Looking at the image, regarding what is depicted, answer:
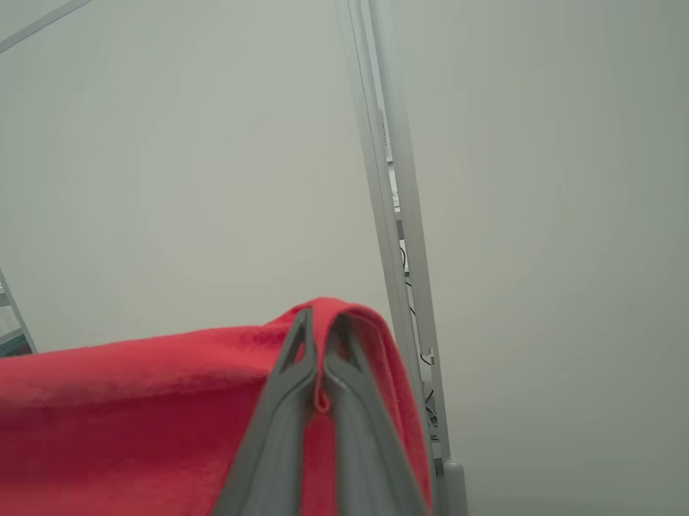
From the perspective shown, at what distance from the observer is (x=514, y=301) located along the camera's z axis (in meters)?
0.582

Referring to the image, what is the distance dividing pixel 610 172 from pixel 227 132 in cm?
58.4

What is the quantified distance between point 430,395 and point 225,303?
444 mm

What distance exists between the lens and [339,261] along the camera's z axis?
63.5 cm

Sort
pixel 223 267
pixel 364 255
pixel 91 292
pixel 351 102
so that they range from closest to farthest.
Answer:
1. pixel 351 102
2. pixel 364 255
3. pixel 223 267
4. pixel 91 292

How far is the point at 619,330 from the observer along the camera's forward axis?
0.549 meters

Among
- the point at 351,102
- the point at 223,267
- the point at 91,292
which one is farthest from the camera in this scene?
the point at 91,292

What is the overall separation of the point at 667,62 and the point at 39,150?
3.584ft

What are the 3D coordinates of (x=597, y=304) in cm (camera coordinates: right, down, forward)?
(37.9, 7.0, 55.0)

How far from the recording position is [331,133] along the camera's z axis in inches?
22.86

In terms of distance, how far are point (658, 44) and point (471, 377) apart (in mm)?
529

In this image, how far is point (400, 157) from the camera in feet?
1.906

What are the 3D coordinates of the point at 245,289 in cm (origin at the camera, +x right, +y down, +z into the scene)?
(-19.9, 6.3, 69.2)

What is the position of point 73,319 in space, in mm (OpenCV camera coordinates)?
(-687, 155, 833)

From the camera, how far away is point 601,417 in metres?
0.585

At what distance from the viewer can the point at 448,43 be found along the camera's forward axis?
52.0 cm

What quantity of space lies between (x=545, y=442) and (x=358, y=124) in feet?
2.077

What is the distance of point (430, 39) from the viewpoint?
1.720 feet

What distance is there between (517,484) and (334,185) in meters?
0.654

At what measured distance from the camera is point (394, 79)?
54.5 cm

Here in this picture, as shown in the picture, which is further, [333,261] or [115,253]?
[115,253]

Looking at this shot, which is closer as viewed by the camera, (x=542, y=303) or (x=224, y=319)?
(x=542, y=303)
